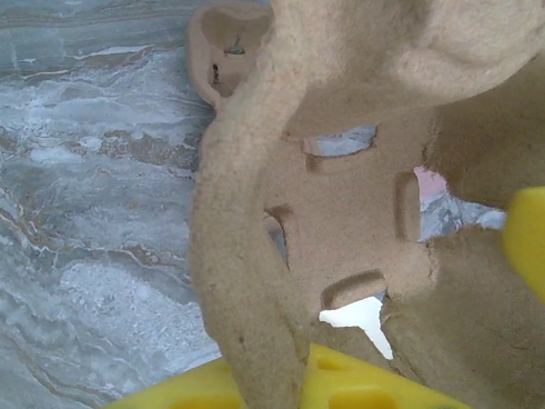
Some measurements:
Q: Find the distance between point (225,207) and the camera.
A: Depth: 6 centimetres.
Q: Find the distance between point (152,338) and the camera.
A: Depth: 36 centimetres.
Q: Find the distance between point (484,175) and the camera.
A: Depth: 14 centimetres.
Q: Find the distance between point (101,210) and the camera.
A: Depth: 37 centimetres.
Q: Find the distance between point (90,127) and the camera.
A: Depth: 38 centimetres.
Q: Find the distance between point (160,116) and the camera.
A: Depth: 40 centimetres.
